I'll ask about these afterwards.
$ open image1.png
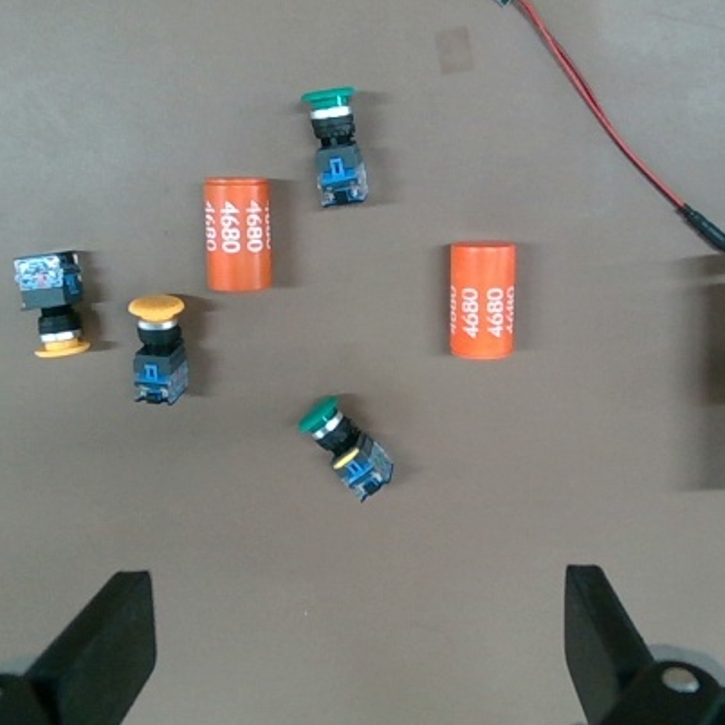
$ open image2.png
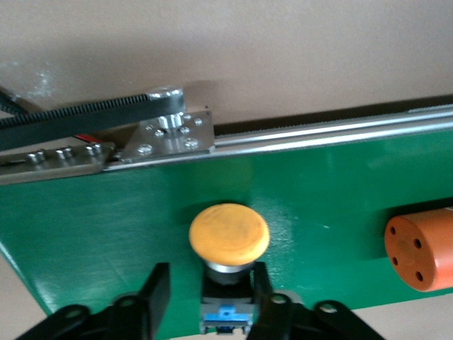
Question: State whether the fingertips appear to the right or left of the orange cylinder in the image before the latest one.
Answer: left

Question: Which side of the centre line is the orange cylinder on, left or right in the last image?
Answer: right

